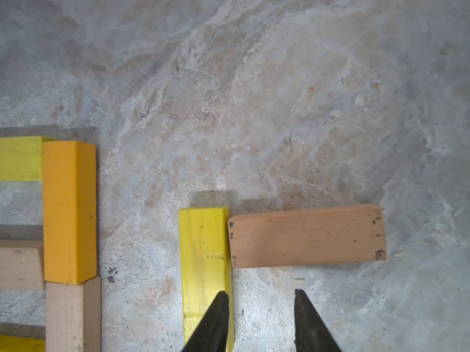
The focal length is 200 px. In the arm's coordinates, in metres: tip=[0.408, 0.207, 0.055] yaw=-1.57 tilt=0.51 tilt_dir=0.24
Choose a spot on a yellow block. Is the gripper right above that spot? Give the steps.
Yellow block: at (70, 159)
Where the gripper would land: (267, 268)
Gap right in the image ≈ -0.133 m
Gap up in the image ≈ 0.068 m
Image right, in the arm's axes = (cos(yaw), sin(yaw)) = (cos(-1.57), sin(-1.57)) = (0.001, -1.000)
Image up, in the arm's axes = (-sin(yaw), cos(yaw)) = (1.000, 0.001)
Move = gap right × image right + gap up × image up = -0.133 × (0.001, -1.000) + 0.068 × (1.000, 0.001) = (0.068, 0.133) m
New position = tip + move = (0.408, 0.207) + (0.068, 0.133) = (0.476, 0.340) m
Distance to move = √(0.068² + 0.133²) = 0.149 m
Lined up (within 0.02 m)? 0.149 ≥ 0.02, so no
